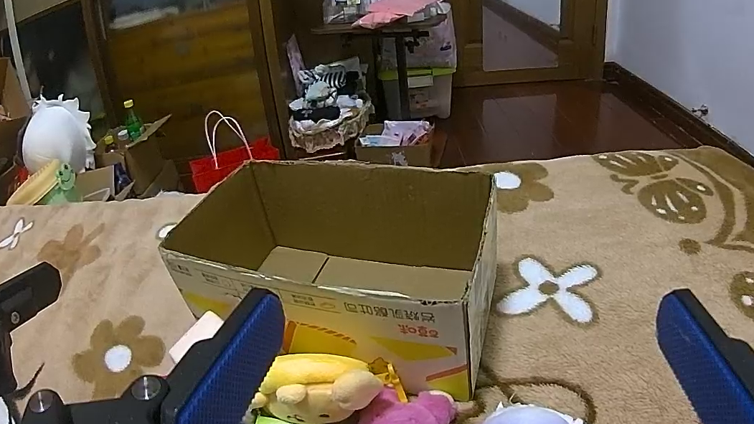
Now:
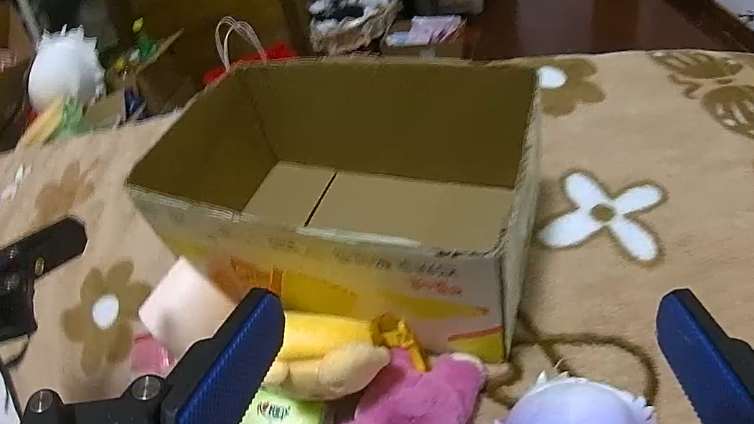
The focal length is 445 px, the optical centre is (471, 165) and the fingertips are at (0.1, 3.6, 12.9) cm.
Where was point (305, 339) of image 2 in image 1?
[320, 366]
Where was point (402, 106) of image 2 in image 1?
[384, 204]
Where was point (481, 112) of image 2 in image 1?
[447, 210]
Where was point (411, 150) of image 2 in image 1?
[392, 238]
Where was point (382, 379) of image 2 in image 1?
[374, 407]
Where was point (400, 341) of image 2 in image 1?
[388, 381]
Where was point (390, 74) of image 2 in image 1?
[376, 177]
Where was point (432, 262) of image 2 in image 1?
[417, 310]
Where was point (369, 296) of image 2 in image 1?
[366, 343]
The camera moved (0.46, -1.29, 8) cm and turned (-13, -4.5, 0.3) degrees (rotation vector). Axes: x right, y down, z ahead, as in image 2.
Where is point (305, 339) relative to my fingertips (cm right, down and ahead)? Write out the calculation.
Same point in image 1: (320, 366)
Lens distortion: too large to triangulate
Depth ≈ 17.7 cm
Right of the camera ≈ -7.4 cm
Down from the camera ≈ 7.7 cm
Offset = (right, down, depth) - fingertips = (-7.4, 7.7, 17.7) - (0.1, 3.6, 12.9) = (-7.5, 4.1, 4.8) cm
Between the fingers? no
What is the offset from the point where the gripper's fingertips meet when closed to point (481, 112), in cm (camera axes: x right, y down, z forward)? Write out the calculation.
Same point in image 1: (447, 210)
Lens distortion: small
With the camera's turn undone = (447, 210) rotated by (13, 4.5, -0.3) degrees = (482, 109)
Shift in y = 109 - 112 = -3 px, too small to triangulate
Depth ≈ 29.0 cm
Right of the camera = (x - centre x) × depth / focal length = (481 - 471) × 29.0 / 445 = 0.7 cm
Down from the camera = (y - centre y) × depth / focal length = (112 - 165) × 29.0 / 445 = -3.5 cm
Offset = (right, down, depth) - fingertips = (0.7, -3.5, 29.0) - (0.1, 3.6, 12.9) = (0.6, -7.1, 16.1) cm
Between the fingers? no
